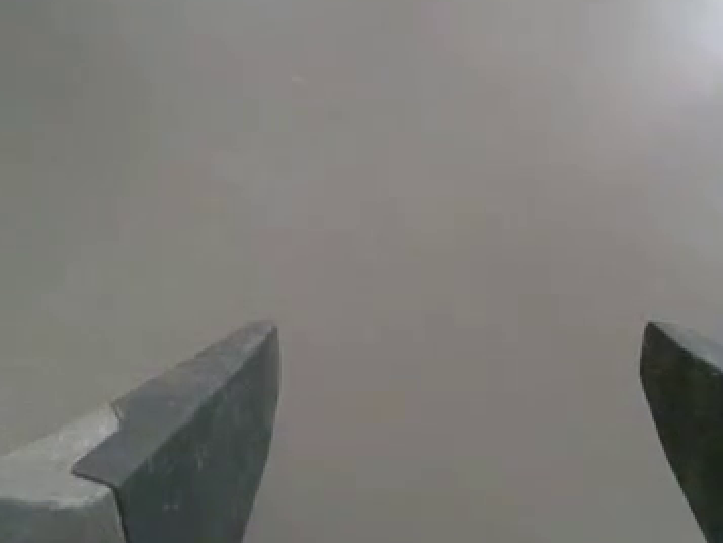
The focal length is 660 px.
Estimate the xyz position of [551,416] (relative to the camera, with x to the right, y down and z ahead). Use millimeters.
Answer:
(50, 38, 172)

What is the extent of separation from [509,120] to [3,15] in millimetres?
154

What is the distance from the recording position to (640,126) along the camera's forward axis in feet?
0.806

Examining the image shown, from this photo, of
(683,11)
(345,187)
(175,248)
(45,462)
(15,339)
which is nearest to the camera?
(45,462)

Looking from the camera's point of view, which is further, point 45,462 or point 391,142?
point 391,142

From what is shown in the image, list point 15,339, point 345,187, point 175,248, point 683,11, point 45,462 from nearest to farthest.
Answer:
1. point 45,462
2. point 15,339
3. point 175,248
4. point 345,187
5. point 683,11

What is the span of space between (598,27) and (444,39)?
8.3 cm

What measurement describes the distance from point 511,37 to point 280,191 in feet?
0.410

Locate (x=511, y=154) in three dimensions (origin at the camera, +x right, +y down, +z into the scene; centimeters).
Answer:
(5.0, -3.9, 21.4)

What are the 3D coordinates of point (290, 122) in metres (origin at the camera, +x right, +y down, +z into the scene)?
(-0.020, -0.043, 0.190)

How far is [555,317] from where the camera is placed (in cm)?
18.8

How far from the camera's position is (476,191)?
20.1 cm

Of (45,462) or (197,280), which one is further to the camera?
(197,280)

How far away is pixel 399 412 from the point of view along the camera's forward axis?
6.26 inches

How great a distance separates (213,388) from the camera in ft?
0.269

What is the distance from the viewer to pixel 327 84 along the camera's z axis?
20.1 cm

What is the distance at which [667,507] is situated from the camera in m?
0.170

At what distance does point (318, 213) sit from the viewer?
178 millimetres

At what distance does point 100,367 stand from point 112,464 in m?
0.083

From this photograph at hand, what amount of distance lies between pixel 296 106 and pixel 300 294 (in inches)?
2.42

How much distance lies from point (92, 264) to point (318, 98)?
0.276 ft

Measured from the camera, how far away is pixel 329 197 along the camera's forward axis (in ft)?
0.596
